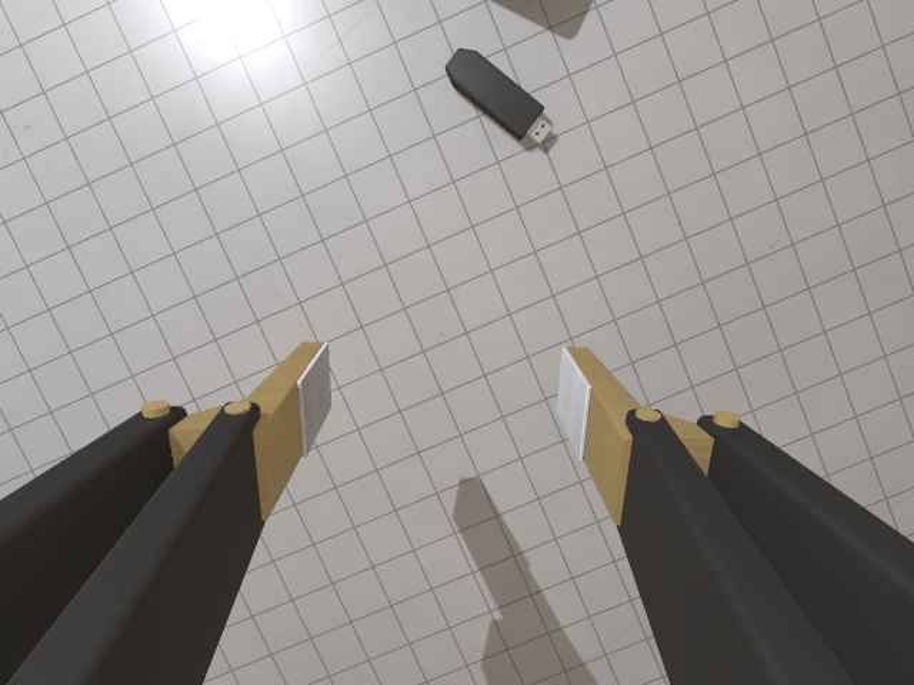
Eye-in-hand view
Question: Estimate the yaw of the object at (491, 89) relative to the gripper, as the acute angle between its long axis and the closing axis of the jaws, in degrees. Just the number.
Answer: 37

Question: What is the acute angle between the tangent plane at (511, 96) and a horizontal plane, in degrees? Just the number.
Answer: 1

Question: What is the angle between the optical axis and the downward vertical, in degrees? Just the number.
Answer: 6

